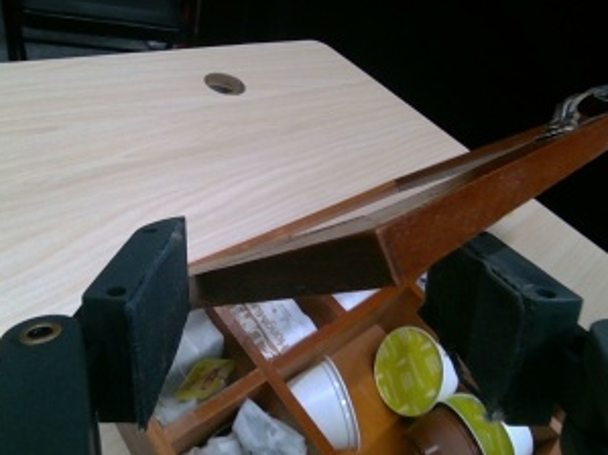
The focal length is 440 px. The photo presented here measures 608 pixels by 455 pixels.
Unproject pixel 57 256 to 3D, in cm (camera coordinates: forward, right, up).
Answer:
(28.6, -16.6, -2.0)

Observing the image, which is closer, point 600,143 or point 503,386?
point 503,386

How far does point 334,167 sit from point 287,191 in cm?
7.9

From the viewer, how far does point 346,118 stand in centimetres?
55.3

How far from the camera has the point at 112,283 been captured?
72mm

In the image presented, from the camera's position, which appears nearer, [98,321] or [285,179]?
[98,321]

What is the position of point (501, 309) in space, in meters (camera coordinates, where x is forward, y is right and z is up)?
(0.074, 0.032, -0.013)

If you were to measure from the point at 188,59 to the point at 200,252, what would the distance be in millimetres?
307

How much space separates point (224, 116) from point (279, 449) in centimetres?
35.5

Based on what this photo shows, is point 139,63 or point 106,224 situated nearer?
point 106,224

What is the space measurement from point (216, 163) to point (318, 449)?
0.904ft

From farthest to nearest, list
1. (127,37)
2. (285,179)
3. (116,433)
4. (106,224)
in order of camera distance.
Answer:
(127,37), (285,179), (106,224), (116,433)

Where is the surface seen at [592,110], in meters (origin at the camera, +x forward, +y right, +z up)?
(0.255, 0.159, 0.065)

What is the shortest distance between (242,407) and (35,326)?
0.551ft

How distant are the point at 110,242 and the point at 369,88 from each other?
45.4 centimetres

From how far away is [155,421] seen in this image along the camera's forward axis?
192mm

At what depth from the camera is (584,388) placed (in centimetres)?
6.5

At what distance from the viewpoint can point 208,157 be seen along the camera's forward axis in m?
0.41

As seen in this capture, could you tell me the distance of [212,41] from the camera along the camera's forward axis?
1.56m

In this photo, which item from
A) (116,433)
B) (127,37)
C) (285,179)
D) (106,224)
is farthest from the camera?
(127,37)

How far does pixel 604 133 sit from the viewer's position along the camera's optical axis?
0.472ft

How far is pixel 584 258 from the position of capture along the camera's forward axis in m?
0.51

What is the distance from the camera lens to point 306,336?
0.27 meters
